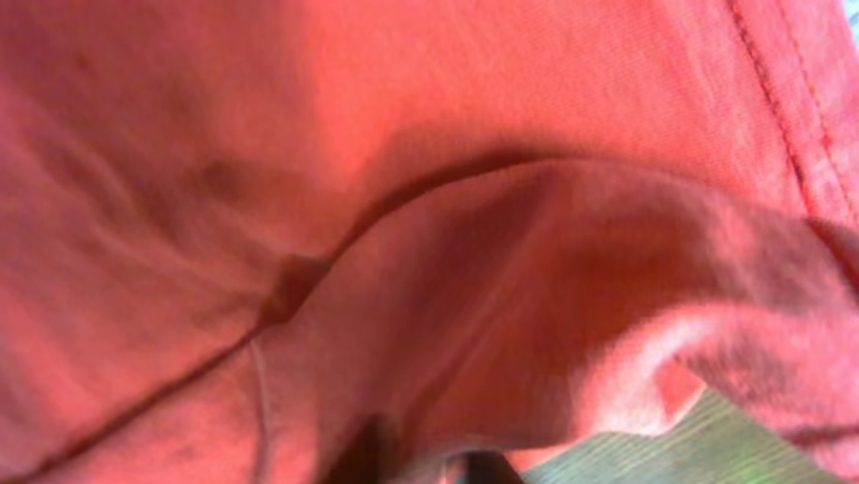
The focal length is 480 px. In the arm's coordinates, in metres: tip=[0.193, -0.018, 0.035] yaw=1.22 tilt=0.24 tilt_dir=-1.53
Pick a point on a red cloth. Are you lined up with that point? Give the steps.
Red cloth: pixel (318, 220)
Spot straight below the gripper: (450, 330)
Offset right in the picture: about -0.040 m
Offset up in the picture: about 0.022 m
Picture right, in the arm's axes = (cos(yaw), sin(yaw)) = (cos(1.22), sin(1.22)) = (0.344, 0.939)
Picture up, in the arm's axes = (-sin(yaw), cos(yaw)) = (-0.939, 0.344)
Move = offset right * picture right + offset up * picture up = -0.040 * (0.344, 0.939) + 0.022 * (-0.939, 0.344) = (-0.034, -0.030) m
Target = tip + move = (0.193, -0.018) + (-0.034, -0.030) = (0.159, -0.048) m
Length of the move = sqrt((-0.034)^2 + (-0.030)^2) = 0.045 m
Lined up (within 0.02 m)? 0.045 >= 0.02, so no
